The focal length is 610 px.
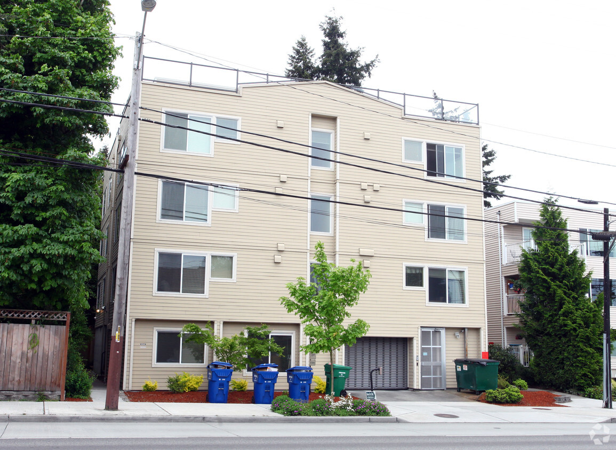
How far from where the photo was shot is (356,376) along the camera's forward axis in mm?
23453

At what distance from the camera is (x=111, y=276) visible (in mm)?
25734

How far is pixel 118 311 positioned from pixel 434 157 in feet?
49.8

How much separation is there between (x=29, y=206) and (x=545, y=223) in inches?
817

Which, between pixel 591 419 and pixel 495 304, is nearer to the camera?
pixel 591 419

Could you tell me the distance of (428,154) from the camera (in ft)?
83.5

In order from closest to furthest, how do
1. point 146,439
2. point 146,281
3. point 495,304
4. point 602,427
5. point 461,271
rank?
1. point 146,439
2. point 602,427
3. point 146,281
4. point 461,271
5. point 495,304

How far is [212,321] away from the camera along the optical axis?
2144 centimetres

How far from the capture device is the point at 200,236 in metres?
21.9

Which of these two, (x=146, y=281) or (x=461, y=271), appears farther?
(x=461, y=271)

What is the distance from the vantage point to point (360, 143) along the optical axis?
2445 cm

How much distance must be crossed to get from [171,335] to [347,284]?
294 inches

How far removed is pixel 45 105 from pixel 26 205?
9.69ft

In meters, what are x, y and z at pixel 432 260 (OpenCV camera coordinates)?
(5.01, 1.44, 24.56)

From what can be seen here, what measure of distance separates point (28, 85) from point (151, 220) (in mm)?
6214

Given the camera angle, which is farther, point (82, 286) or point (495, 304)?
point (495, 304)

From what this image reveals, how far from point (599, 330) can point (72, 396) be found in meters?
20.0

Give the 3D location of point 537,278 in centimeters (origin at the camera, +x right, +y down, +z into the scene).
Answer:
(981, 229, 2620)

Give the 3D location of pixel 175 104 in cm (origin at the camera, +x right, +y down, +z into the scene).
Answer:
(-480, -438, 2222)

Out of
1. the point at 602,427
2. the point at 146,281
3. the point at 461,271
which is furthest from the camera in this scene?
the point at 461,271

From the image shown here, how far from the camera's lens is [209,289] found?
21641mm

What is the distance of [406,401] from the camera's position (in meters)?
20.8

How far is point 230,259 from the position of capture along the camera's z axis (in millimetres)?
22141
